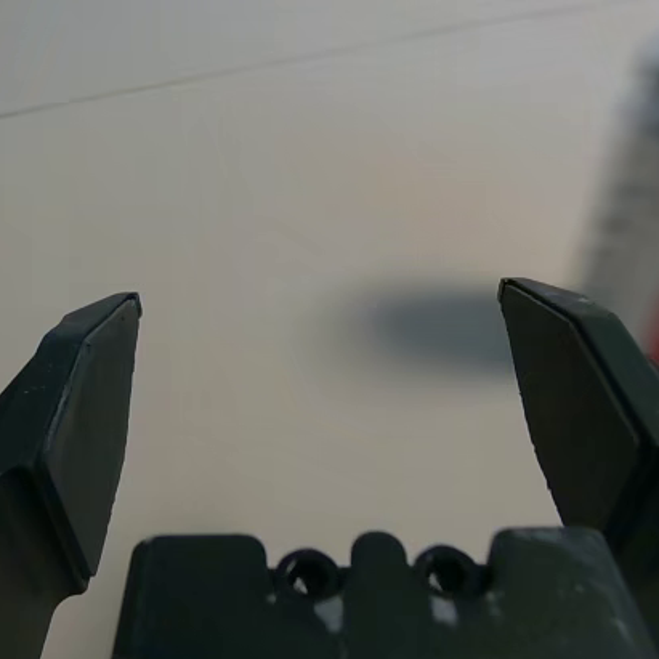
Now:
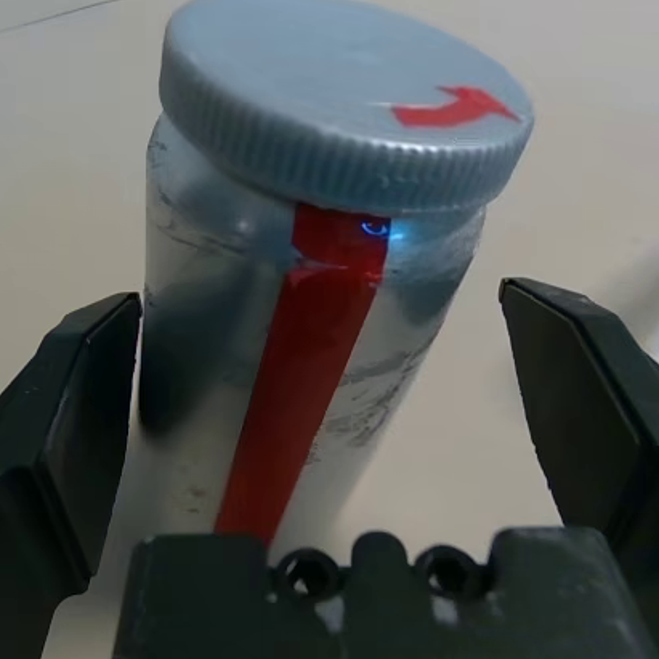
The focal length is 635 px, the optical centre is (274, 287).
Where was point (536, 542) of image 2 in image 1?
on the gripper
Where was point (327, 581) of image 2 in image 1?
on the gripper
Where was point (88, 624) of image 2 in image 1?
hidden
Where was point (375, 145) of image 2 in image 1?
out of view
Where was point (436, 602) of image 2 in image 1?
on the gripper
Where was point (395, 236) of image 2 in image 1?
out of view
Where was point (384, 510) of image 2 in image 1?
out of view
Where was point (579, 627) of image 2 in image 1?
on the gripper
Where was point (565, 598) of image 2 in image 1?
on the gripper
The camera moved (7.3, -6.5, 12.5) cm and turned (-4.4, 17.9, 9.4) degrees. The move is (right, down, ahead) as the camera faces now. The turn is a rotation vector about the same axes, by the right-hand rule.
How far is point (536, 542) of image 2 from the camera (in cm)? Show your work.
Match in image 1: it moves with the camera, so can't triangulate
Depth by eye ~ 6.3 cm
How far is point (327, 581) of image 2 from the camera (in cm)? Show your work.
Match in image 1: it moves with the camera, so can't triangulate
Depth by eye ~ 6.0 cm
